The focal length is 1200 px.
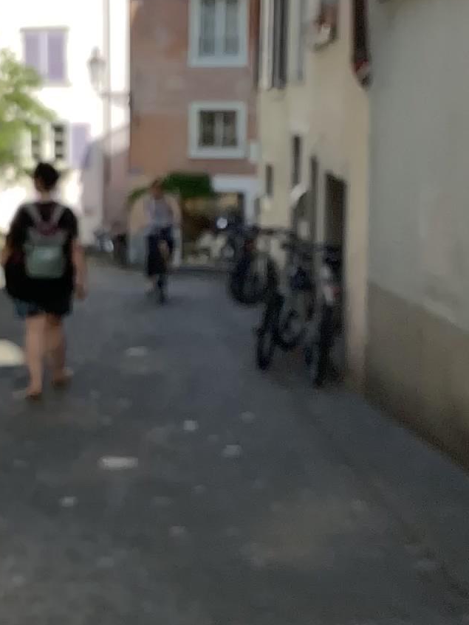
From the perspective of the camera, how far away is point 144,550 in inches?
187

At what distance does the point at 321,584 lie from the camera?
14.4 feet

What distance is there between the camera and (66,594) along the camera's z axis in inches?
166

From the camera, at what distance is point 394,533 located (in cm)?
499
